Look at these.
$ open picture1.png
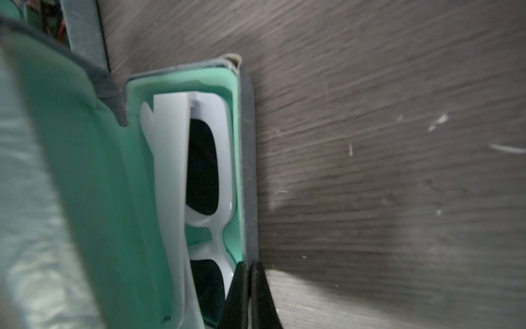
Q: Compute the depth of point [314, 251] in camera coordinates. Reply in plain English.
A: Looks like 8.7 centimetres.
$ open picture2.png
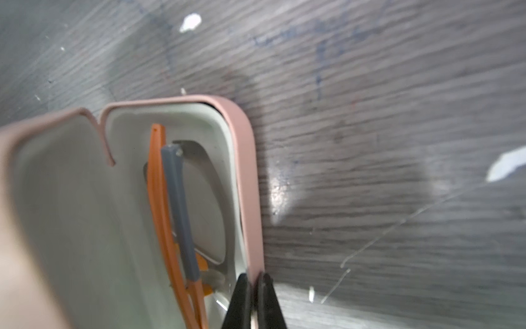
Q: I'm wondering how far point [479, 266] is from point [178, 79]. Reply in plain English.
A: Just about 11.9 centimetres.
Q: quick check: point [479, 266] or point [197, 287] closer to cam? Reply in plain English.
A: I'd say point [479, 266].
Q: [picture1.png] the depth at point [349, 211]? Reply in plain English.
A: 7.6 centimetres or so.
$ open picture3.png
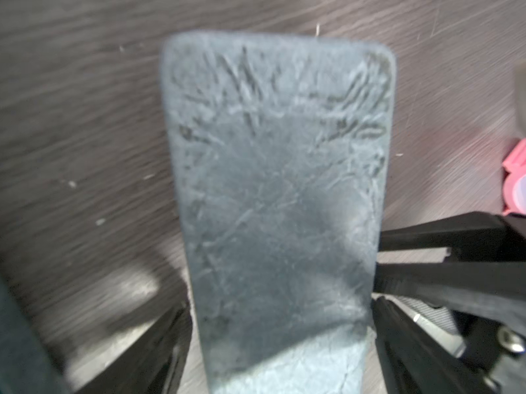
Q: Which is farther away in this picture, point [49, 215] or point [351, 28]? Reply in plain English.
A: It would be point [351, 28].
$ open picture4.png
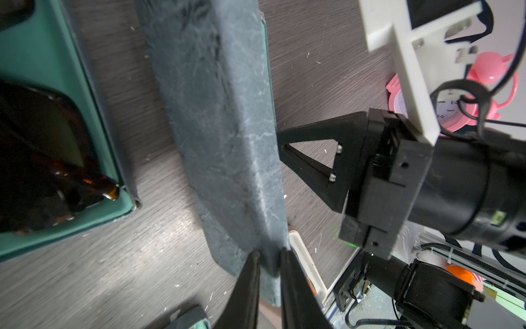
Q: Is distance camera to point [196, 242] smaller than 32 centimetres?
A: yes
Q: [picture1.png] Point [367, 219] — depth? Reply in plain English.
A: Point [367, 219] sits about 7.3 centimetres away.
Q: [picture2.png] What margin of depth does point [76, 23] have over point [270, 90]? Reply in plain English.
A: About 2.4 centimetres further away.
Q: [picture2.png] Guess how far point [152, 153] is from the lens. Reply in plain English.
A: Somewhere near 8.6 centimetres.
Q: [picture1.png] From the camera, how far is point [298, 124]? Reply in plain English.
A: The depth is 7.6 centimetres.
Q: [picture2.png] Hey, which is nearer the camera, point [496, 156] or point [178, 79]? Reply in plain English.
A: Point [496, 156].
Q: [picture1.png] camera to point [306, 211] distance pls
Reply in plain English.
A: About 8.4 centimetres.
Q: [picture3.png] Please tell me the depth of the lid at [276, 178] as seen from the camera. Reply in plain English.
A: About 6.3 centimetres.
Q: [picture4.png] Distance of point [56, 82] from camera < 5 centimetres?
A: no
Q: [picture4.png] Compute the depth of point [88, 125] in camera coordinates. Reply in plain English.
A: Its depth is about 9.8 centimetres.
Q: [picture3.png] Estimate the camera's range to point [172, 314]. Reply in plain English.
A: About 8.9 centimetres from the camera.
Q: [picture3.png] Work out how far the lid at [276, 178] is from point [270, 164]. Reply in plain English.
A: About 0.4 centimetres, straight-line.
